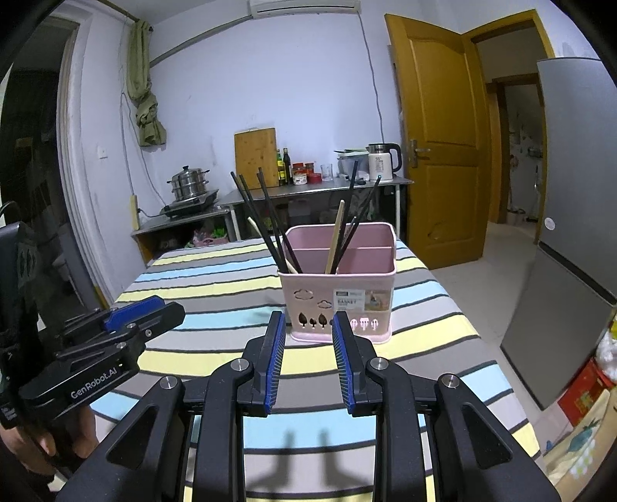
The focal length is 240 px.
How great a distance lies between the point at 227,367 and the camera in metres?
0.077

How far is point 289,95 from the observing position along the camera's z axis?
1.431 metres

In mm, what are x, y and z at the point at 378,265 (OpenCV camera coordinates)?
(94, 9, 301)

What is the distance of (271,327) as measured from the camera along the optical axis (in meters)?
0.105

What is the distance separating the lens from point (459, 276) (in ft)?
5.076

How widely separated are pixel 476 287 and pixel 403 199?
0.841 meters

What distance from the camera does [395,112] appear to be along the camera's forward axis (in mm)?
1498

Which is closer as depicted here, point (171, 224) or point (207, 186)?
point (171, 224)

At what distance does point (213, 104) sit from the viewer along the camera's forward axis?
140.5 cm

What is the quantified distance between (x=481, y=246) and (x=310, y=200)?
59.93 inches

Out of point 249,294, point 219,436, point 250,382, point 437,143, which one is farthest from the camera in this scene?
point 437,143

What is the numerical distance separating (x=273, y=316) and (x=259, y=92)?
1819mm

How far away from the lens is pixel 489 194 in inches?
57.22

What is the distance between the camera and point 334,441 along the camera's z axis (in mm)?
185

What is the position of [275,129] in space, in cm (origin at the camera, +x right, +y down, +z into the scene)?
(-22.6, -93.8, 153.3)

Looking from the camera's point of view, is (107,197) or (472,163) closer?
(107,197)

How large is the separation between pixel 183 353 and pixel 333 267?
0.270m

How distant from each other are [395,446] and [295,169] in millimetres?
1718

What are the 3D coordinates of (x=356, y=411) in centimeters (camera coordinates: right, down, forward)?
(1.7, 5.1, 6.7)

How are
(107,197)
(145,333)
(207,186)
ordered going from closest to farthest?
1. (145,333)
2. (107,197)
3. (207,186)

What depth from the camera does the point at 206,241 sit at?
4.478 feet

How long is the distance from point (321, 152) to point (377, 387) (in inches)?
69.11

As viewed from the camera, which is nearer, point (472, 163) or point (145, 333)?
point (145, 333)
